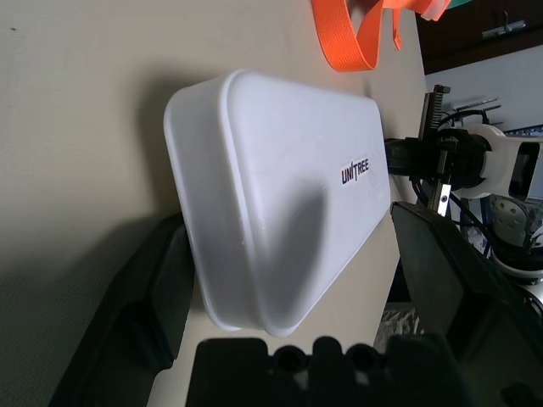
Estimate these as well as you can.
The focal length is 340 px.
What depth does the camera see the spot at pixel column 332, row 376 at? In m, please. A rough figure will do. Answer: 0.06 m
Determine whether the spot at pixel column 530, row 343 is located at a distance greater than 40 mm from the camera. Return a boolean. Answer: true
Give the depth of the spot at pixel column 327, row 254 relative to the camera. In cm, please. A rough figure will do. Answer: 14 cm
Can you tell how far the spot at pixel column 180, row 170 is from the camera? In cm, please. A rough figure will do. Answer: 10 cm
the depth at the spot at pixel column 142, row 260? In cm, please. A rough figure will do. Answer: 9 cm
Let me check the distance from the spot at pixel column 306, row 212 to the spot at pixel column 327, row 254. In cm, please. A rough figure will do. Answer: 3 cm
